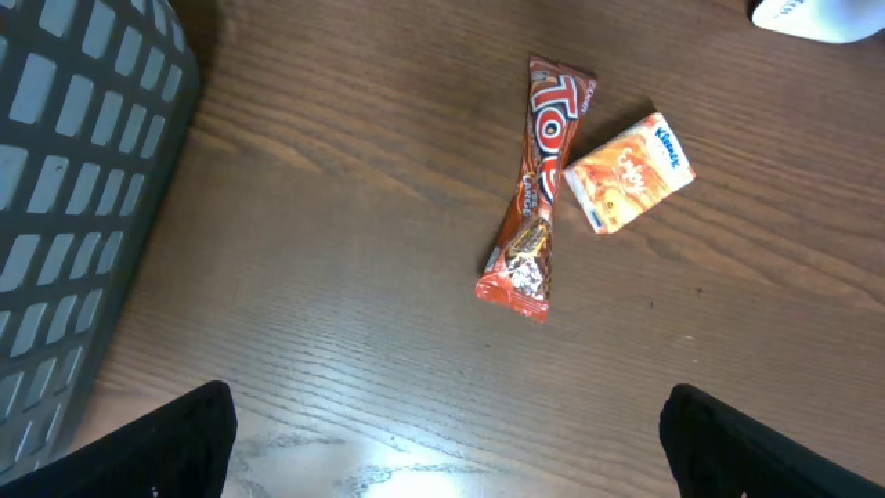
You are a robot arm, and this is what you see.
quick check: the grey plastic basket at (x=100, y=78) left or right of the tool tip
left
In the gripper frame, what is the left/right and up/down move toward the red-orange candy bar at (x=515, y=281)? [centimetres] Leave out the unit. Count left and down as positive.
[-4.7, 8.0]
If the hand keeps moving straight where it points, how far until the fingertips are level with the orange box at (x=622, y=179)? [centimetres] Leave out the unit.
22.0
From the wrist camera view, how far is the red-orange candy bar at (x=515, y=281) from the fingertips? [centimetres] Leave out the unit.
21.3
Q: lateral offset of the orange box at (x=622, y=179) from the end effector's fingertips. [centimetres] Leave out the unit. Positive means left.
-11.9
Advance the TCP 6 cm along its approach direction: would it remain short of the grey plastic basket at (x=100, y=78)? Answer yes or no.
yes
